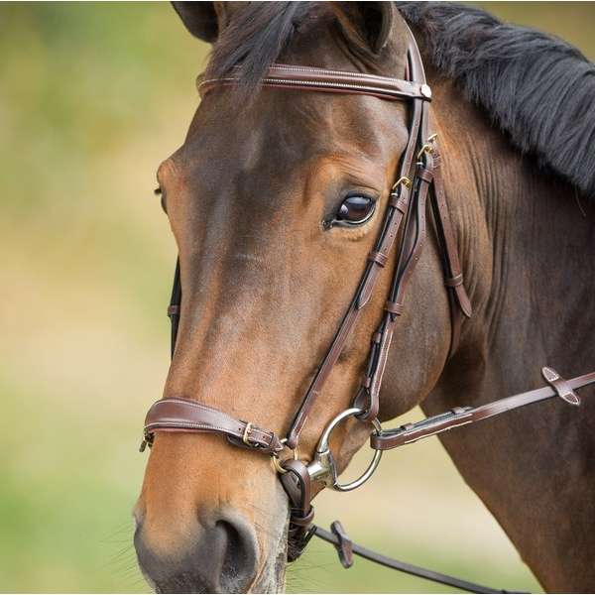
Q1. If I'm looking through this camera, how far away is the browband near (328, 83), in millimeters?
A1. Roughly 1369 mm.

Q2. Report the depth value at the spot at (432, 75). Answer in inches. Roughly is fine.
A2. Its depth is about 60 in.

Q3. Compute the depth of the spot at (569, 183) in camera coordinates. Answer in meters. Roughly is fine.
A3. About 1.54 m from the camera.

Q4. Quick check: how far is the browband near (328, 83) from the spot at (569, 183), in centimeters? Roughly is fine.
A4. They're about 35 cm apart.

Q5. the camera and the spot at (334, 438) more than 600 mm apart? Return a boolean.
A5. True

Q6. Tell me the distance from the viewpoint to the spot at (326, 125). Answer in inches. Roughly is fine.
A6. Roughly 53 in from the viewpoint.

